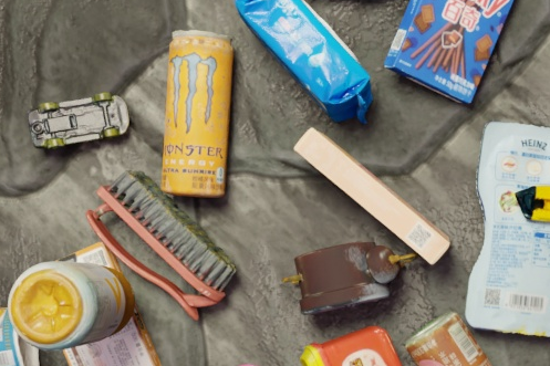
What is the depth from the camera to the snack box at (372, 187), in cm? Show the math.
Edge pixels: (302, 135), (444, 255)
Physical span across the line of sight ≈ 16.6 cm
Apparent span = sqrt((444 - 302)^2 + (255 - 135)^2) = 186 px
Focal length ≈ 1020 px
Distance from the camera = focal length * physical span / apparent span = 1020 * 16.6 / 186 = 91.0 cm
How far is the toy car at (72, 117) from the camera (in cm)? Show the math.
Edge pixels: (30, 128), (128, 111)
Physical span across the line of sight ≈ 9.2 cm
Apparent span = sqrt((128 - 30)^2 + (128 - 111)^2) = 99 px
Distance from the camera = focal length * physical span / apparent span = 1020 * 9.2 / 99 = 94.8 cm
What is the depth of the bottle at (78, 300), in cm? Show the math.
Edge pixels: (7, 305), (134, 305)
Physical span across the line of sight ≈ 10.5 cm
Apparent span = 134 - 7 = 127 px
Distance from the camera = focal length * physical span / apparent span = 1020 * 10.5 / 127 = 84.3 cm
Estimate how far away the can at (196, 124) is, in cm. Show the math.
Edge pixels: (202, 31), (193, 196)
Physical span across the line of sight ≈ 15.0 cm
Apparent span = sqrt((202 - 193)^2 + (196 - 31)^2) = 165 px
Distance from the camera = focal length * physical span / apparent span = 1020 * 15.0 / 165 = 92.7 cm
